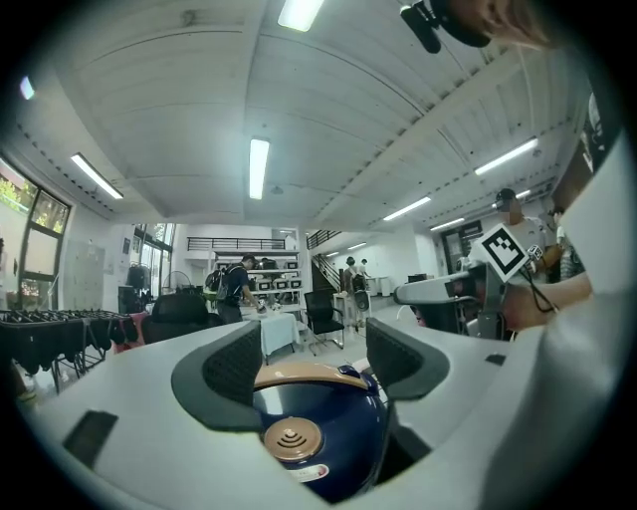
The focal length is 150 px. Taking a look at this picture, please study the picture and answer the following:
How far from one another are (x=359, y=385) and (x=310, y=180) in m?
2.745

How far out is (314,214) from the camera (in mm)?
3938

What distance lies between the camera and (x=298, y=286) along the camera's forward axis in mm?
3249

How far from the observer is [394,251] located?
191.33 inches

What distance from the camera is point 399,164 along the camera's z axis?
2116 millimetres

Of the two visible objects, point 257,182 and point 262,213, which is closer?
point 257,182

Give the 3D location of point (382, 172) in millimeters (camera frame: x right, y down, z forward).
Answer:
(1059, -1238, 2151)

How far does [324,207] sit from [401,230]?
295.5 centimetres

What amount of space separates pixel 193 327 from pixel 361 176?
9.363ft

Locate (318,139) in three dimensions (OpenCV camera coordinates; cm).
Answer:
(2.8, -139.6, 166.2)

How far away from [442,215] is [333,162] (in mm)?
4597

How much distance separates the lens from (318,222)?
4.169m

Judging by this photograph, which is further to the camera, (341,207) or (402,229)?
(402,229)

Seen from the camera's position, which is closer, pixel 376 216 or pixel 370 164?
pixel 370 164

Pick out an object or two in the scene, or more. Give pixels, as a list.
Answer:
- cooker (333, 439)

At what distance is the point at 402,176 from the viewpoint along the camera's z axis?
2.424m

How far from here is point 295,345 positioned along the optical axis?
7.917 ft

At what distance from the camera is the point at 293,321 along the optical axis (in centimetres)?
225.5
